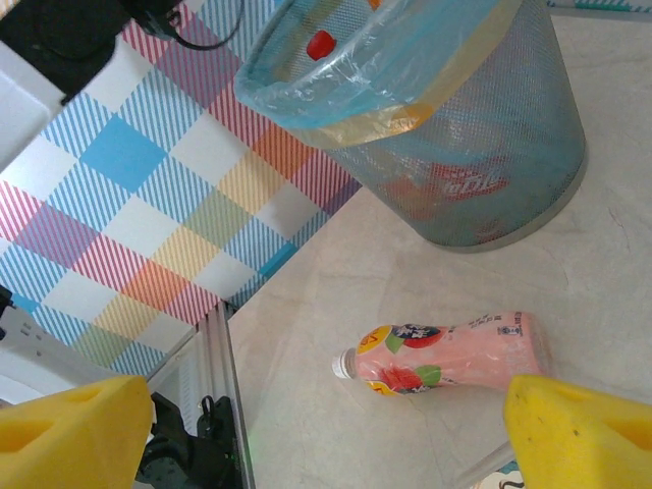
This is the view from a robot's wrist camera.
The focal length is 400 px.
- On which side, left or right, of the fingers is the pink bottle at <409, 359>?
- right
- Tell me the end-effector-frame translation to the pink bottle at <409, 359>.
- right 77 mm, then down 180 mm, then forward 213 mm
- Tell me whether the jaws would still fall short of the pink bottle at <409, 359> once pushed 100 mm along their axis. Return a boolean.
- true
